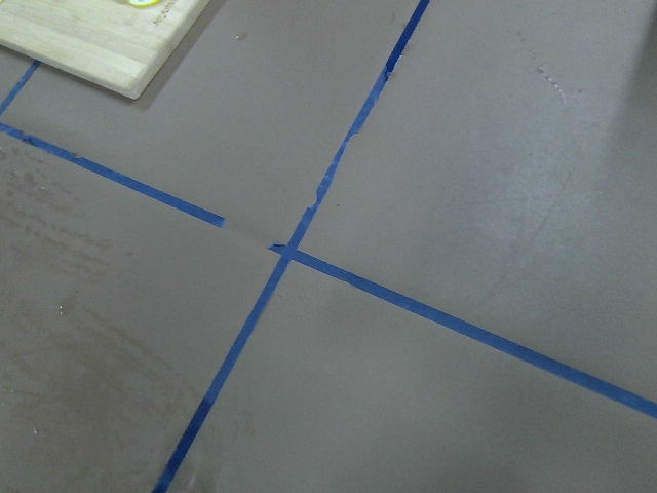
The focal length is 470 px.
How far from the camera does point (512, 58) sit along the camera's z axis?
0.45m

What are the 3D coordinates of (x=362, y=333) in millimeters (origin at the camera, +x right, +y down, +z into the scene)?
(27, 71, 383)

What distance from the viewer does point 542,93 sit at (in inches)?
17.07

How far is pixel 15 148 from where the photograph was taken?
1.690ft

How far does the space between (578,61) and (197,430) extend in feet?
1.53

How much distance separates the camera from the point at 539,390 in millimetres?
347

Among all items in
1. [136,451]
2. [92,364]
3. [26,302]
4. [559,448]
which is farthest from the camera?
[26,302]

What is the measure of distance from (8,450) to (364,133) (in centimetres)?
41.4

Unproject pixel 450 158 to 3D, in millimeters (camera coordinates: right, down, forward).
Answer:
(108, -77, 426)

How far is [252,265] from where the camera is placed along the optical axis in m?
0.42

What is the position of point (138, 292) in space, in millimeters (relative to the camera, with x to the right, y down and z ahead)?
(-173, 43, 428)

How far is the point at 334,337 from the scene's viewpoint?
385mm

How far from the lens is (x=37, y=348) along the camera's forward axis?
1.393 feet

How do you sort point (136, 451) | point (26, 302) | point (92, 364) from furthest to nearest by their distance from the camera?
point (26, 302) → point (92, 364) → point (136, 451)

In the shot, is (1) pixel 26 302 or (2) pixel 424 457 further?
(1) pixel 26 302

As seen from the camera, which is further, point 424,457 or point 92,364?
point 92,364

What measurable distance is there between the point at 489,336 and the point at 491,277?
0.155ft

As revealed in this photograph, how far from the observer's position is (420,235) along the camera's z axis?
40.4cm

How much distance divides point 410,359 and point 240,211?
20.2 centimetres

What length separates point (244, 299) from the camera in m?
0.41

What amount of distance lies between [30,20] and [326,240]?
1.523 ft

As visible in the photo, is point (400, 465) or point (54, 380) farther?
point (54, 380)

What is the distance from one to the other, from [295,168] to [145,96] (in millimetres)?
199
